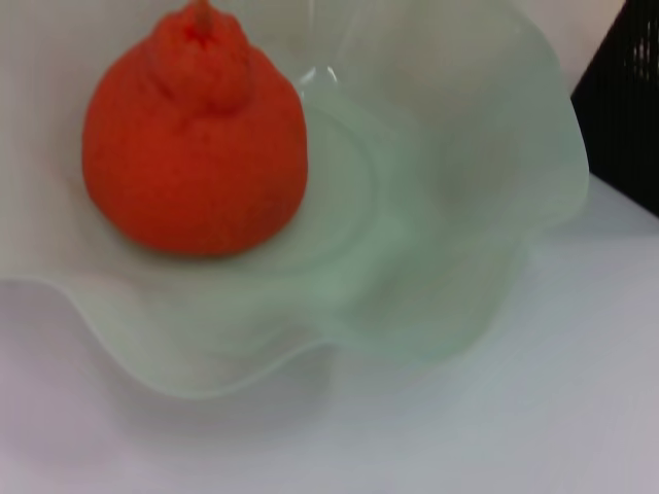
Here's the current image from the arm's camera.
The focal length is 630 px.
Between the point at x=644, y=208 and the point at x=66, y=170, which is nearer the lens?
Answer:
the point at x=66, y=170
Please determine how far apart the point at x=560, y=286 and the point at x=644, y=208 are.
Answer:
roughly 5.8 cm
Can you estimate how far the point at x=612, y=76 is from the point at x=282, y=459?
Answer:
roughly 18.8 cm
The point at x=560, y=286 is less than 60 cm from camera, true? (yes/no)
Answer:
yes
